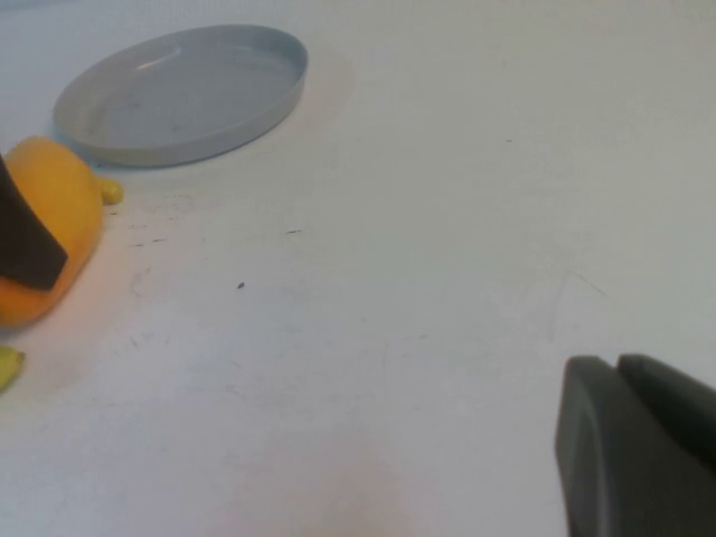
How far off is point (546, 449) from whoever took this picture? 25.2 centimeters.
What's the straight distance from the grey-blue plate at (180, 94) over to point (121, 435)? 30.1 centimeters.
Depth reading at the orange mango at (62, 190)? 34.1 centimeters.
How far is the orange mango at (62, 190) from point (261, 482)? 18.6 centimeters.
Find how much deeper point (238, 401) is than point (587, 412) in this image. 18.2 centimeters.
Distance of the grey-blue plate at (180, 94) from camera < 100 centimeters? Yes.
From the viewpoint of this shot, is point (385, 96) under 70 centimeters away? Yes.
